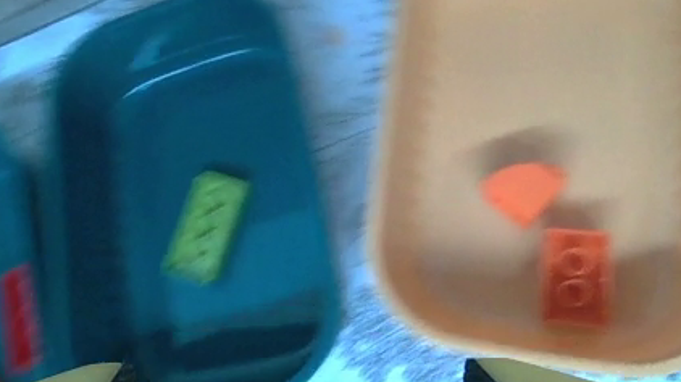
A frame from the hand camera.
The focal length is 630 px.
End to end, the orange lego seen at (576, 255) spans about 0.047 m.
From the lens, the orange container is about 0.373 m away.
Going straight from the orange lego seen at (576, 255) to the orange container seen at (570, 34) covers 0.135 m.
